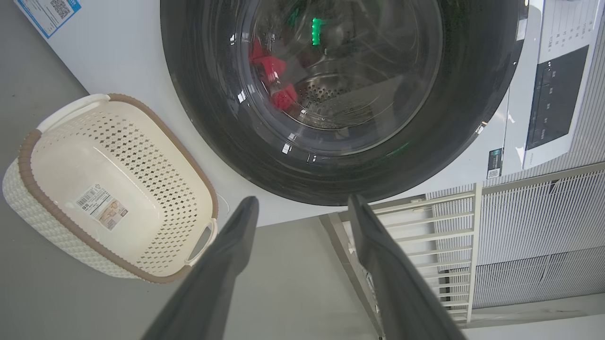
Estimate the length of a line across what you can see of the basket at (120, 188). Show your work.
Physical size ≈ 24.5 cm
Edge pixels: (65, 252), (170, 132)
Size in the image = √((170 − 65)² + (252 − 132)²) = 159 px
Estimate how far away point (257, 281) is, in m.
0.891
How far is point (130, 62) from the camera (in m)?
0.402
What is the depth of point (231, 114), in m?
0.402
